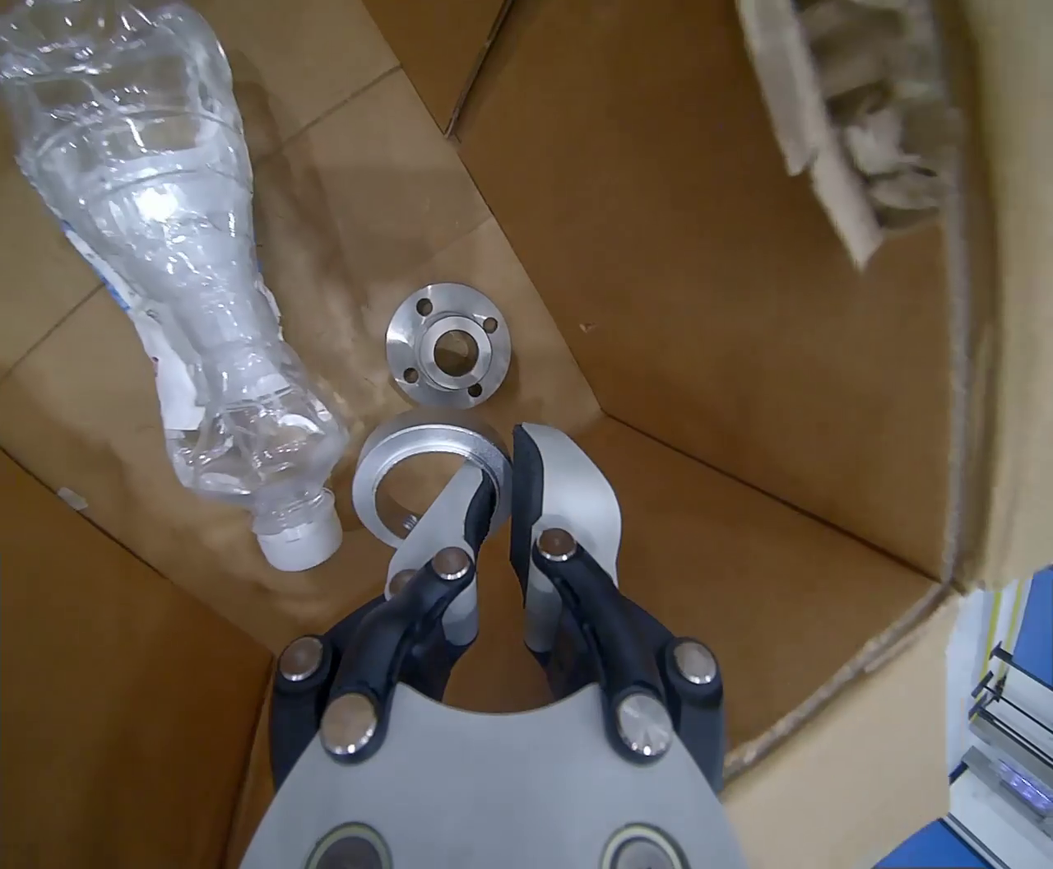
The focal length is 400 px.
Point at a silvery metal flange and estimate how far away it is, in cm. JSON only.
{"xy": [470, 375], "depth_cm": 18.1}
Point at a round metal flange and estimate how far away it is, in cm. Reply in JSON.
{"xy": [470, 442], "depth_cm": 11.3}
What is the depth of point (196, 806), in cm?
13.0
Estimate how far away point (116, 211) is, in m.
0.093
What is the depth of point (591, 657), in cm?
6.7
